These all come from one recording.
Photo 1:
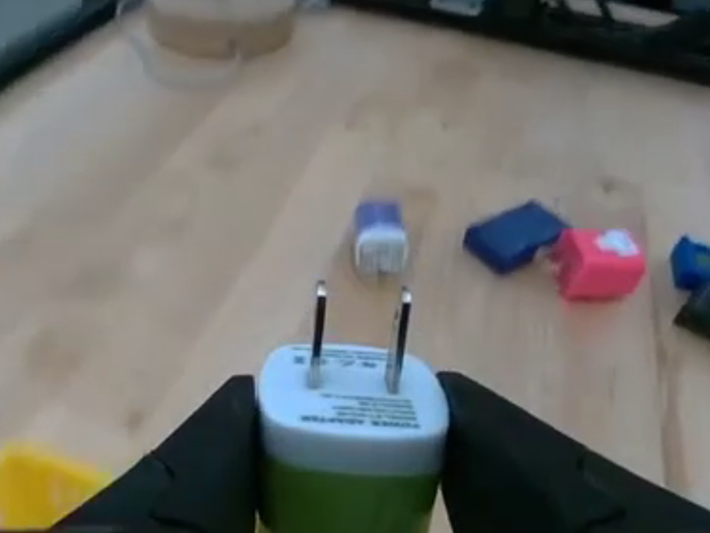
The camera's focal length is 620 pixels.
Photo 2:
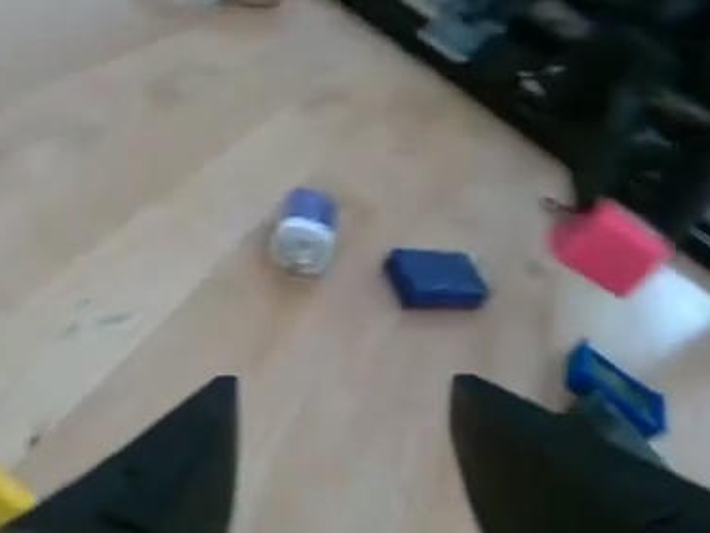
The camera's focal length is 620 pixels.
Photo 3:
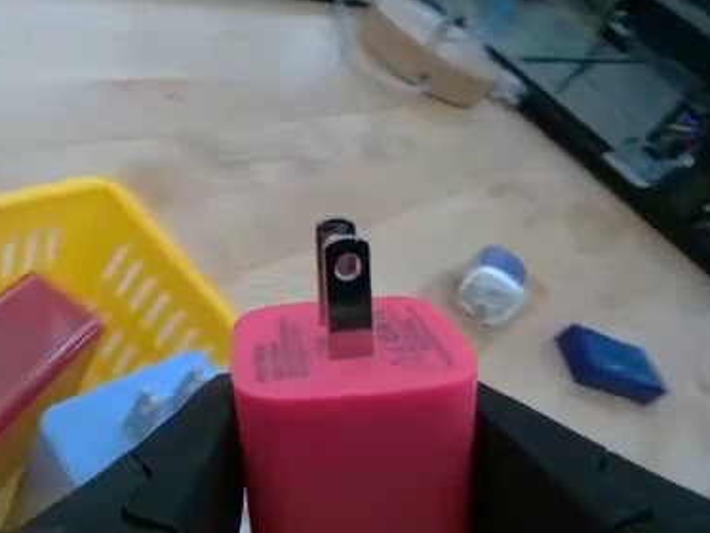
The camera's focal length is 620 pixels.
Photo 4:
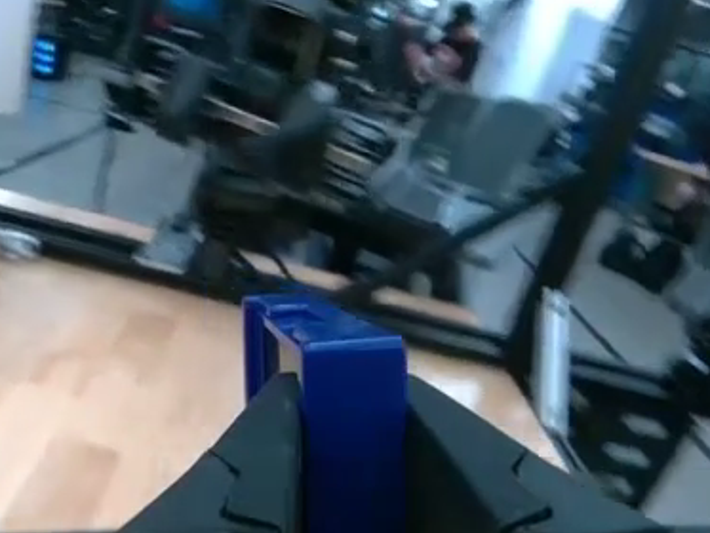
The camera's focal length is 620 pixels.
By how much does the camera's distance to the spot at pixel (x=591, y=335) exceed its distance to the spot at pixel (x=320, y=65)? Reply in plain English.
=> It's 3255 millimetres deeper.
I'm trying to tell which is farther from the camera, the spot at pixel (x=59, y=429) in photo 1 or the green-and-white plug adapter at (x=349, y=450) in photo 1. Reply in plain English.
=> Probably the spot at pixel (x=59, y=429) in photo 1.
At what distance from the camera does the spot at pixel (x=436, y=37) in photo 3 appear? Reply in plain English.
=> Estimated at 595 millimetres.
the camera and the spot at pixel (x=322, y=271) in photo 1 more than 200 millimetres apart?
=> Yes
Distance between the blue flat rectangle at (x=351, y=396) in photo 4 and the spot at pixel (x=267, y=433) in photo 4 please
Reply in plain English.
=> Roughly 15 millimetres.
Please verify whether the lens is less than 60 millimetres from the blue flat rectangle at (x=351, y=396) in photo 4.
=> No
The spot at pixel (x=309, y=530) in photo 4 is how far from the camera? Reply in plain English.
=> Roughly 86 millimetres from the viewpoint.
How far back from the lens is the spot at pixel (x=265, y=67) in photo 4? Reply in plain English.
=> It's about 411 millimetres away.
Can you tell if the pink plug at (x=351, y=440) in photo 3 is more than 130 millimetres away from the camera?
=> No
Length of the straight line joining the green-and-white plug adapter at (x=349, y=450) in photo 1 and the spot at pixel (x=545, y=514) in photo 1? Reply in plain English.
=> I'd say 28 millimetres.
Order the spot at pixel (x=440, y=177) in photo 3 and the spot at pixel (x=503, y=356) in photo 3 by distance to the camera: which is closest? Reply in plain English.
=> The spot at pixel (x=503, y=356) in photo 3, it seems.
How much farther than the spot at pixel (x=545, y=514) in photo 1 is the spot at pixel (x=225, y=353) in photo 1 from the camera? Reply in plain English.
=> Estimated 245 millimetres.
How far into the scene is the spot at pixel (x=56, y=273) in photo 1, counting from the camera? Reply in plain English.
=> I'd say 334 millimetres.
